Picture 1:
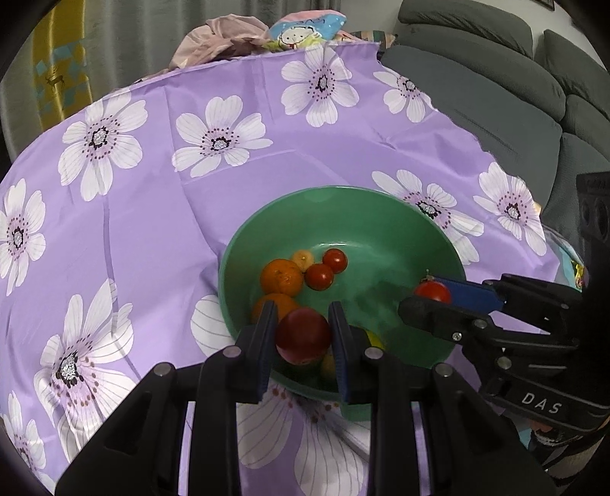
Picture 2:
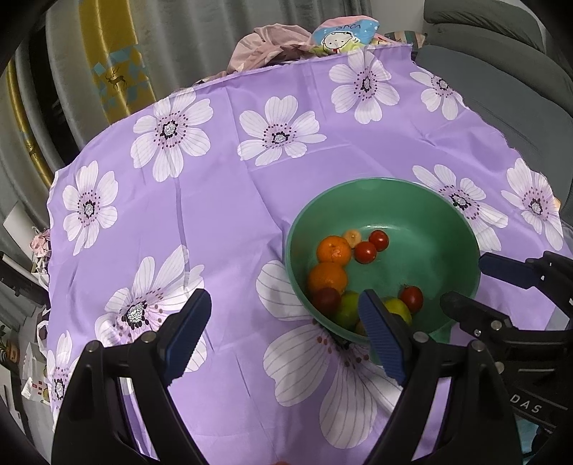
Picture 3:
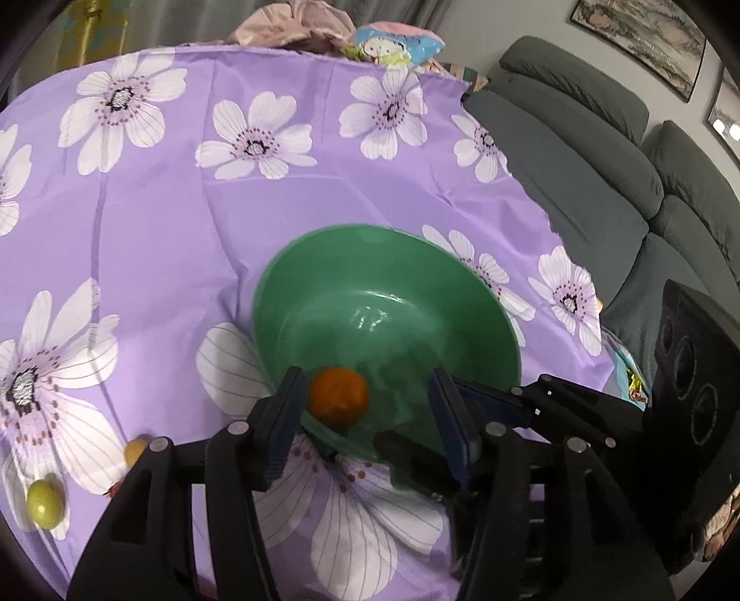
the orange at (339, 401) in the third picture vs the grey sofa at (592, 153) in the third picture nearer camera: The orange.
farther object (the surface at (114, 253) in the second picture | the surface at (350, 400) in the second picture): The surface at (114, 253) in the second picture.
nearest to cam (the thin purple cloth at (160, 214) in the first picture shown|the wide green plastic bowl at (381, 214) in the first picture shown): The wide green plastic bowl.
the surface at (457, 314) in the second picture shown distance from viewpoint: 9.9 cm.
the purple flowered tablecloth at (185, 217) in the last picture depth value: 28.2 cm.
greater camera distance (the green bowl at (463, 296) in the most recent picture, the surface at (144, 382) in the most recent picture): The green bowl at (463, 296) in the most recent picture.
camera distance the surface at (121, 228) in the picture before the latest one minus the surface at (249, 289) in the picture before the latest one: 16.8 cm.
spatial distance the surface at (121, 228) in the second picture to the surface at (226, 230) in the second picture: 31.5 cm.
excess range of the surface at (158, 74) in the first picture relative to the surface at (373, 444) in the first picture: 31.1 cm.
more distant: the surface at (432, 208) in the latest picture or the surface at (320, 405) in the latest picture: The surface at (432, 208) in the latest picture.
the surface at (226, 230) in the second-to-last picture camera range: 35.1 cm.
